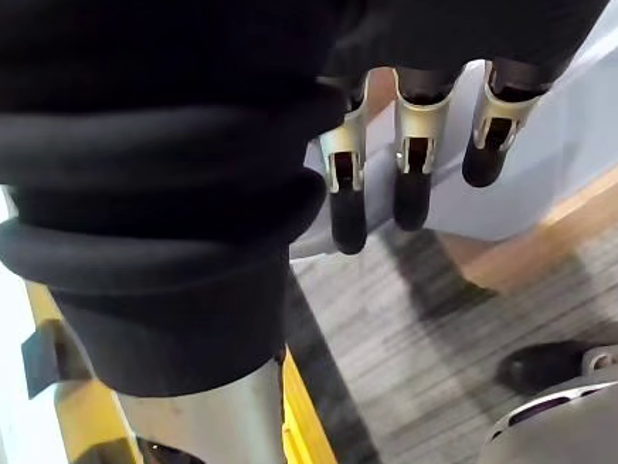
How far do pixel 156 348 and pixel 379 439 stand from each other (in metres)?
0.65

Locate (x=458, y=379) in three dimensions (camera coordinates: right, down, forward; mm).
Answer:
(208, 204, 566)

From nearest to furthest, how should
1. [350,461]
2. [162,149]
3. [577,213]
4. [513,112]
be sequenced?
[162,149], [513,112], [577,213], [350,461]

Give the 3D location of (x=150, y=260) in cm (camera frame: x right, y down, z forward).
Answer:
(-1.6, 0.3, 4.7)

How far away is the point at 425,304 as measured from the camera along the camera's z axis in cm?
61.6

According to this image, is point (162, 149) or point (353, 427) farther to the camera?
point (353, 427)

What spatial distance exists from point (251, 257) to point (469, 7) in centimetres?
5.0

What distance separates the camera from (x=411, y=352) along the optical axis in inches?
24.17

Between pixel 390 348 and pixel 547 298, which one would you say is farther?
pixel 390 348

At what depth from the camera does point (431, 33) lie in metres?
0.07

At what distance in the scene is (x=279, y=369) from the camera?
64 mm

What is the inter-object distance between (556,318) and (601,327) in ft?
0.17

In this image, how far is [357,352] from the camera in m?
0.66

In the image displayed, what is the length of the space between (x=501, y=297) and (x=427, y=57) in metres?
0.55

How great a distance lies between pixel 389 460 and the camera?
59.8cm

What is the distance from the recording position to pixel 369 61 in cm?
7.9

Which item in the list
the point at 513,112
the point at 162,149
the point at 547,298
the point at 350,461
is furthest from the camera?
the point at 350,461

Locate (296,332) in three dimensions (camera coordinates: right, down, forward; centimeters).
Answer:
(-2.1, 17.4, 73.7)

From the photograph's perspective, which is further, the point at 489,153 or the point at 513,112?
the point at 489,153

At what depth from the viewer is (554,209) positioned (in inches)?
15.41

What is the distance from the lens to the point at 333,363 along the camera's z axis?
0.68 m

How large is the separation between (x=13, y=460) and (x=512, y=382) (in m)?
0.88

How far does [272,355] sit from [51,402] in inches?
29.59
